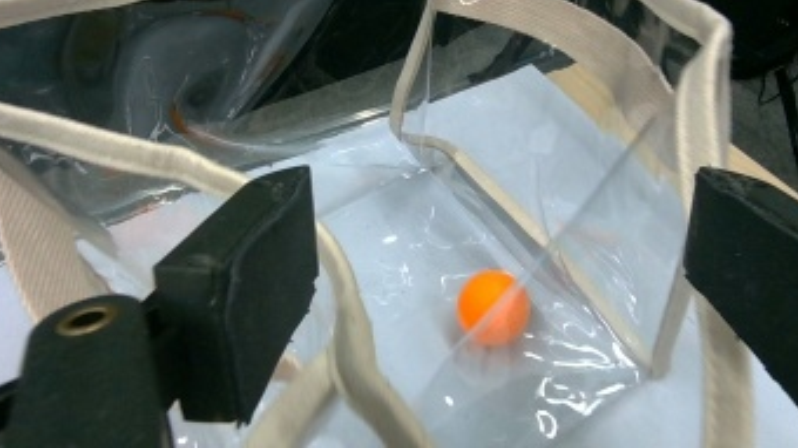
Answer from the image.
So how far away from us is the bag in this picture (millimetres)? Use a full sentence. From where the picture was taken, the bag is about 313 millimeters away.
How wide is the small orange ball from the gripper's point of view (millimetres)? Use a full sentence. Measured across, the small orange ball comes to 39 millimeters.
